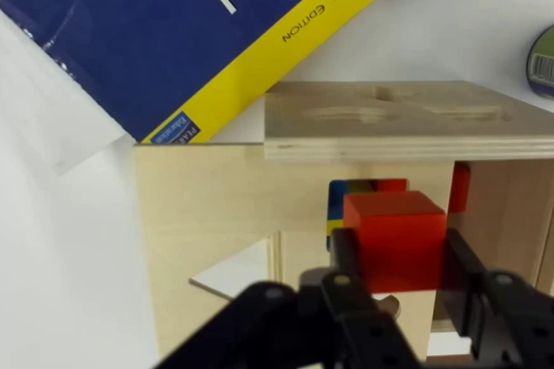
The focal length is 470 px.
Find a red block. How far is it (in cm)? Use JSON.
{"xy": [396, 219], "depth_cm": 15.4}
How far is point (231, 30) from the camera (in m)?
0.245
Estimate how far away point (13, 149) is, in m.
0.312
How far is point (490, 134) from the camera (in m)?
0.186
